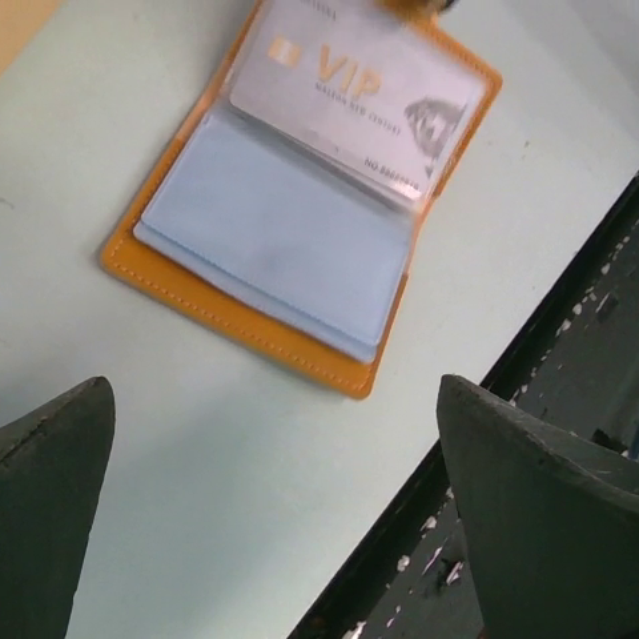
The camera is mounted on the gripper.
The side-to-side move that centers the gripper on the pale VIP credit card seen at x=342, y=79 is 2.7cm to the right.
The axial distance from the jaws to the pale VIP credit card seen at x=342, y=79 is 14.1cm.
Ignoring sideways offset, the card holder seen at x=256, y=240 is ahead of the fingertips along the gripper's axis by 7.2cm.
